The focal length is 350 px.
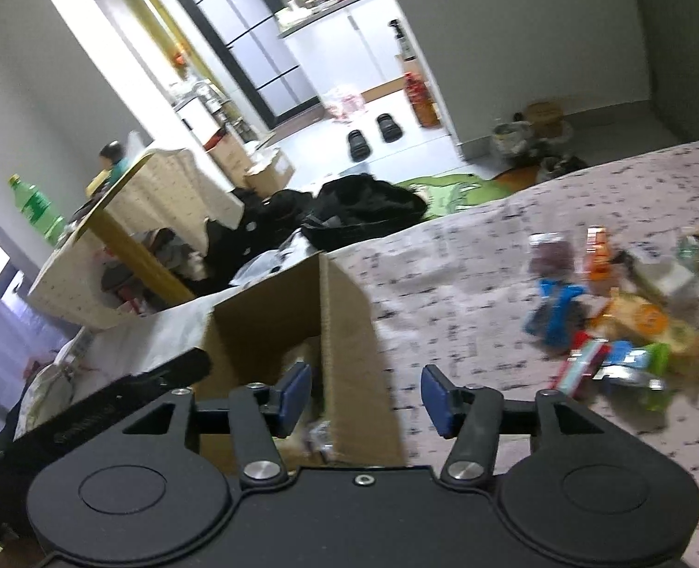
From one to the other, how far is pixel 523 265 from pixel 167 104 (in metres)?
1.694

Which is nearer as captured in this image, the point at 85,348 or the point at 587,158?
the point at 85,348

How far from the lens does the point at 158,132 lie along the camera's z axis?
50.39 inches

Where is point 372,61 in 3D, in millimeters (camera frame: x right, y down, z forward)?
(137, -1488, 1976)

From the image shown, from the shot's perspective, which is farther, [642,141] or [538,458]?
[642,141]

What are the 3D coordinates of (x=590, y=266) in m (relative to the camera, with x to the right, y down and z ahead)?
(0.209, -0.016, 0.249)

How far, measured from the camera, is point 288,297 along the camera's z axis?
343 mm

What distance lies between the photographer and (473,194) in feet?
3.557

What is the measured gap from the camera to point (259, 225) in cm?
135.7

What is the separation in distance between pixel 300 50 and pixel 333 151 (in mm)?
857

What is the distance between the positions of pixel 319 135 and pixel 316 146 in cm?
18.3

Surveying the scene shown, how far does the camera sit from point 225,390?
320mm

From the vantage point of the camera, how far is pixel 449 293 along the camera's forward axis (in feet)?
1.089

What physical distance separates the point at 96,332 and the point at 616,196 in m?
1.156

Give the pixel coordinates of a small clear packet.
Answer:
[321,439]

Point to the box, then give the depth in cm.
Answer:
(346, 325), 27.4 cm

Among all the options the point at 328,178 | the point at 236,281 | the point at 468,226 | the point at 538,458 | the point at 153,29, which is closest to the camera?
the point at 538,458

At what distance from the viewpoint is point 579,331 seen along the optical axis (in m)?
0.230

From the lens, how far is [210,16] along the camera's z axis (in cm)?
208.0

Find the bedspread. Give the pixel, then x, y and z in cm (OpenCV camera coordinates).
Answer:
(449,279), at (10.1, -0.5, 34.4)
